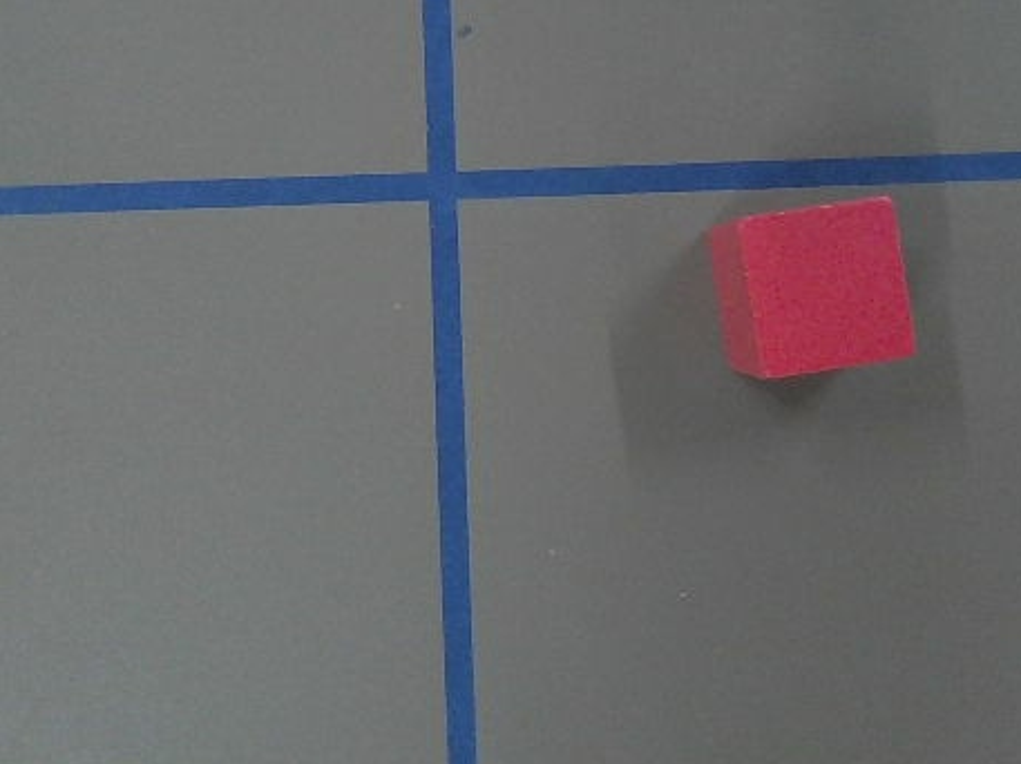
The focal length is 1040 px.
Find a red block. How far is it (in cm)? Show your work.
Pixel: (814, 295)
Opposite edges: (723, 303), (904, 275)
Apparent size = √((904 − 723)² + (303 − 275)²) = 183 px
Physical size ≈ 5.8 cm
Distance from the camera = focal length × physical size / apparent size = 1040 × 5.8 / 183 = 33.0 cm
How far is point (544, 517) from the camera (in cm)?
36.7
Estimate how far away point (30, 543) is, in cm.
36.4
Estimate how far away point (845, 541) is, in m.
0.368
